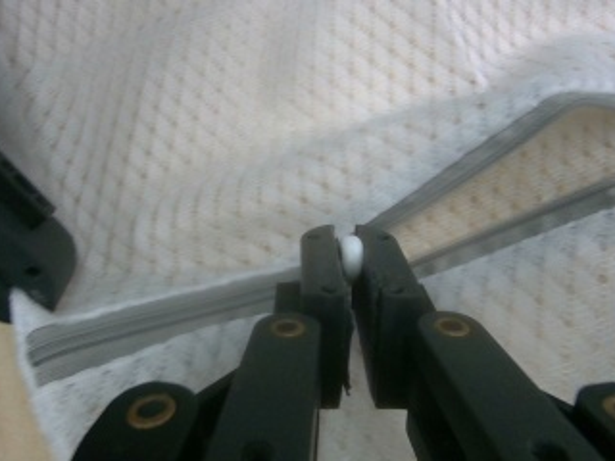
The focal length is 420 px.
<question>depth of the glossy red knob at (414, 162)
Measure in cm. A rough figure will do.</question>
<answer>I don't see any glossy red knob in this image.</answer>
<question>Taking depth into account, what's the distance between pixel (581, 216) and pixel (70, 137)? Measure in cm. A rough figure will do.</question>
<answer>About 16 cm, straight-line.</answer>
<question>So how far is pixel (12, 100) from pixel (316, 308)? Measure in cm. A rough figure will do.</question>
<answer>Straight line: 14 cm.</answer>
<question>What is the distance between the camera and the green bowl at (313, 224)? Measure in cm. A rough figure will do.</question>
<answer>I can't answer that: there isn't a green bowl in the photo.</answer>
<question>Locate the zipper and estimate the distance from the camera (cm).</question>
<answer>(498, 141), 13 cm</answer>
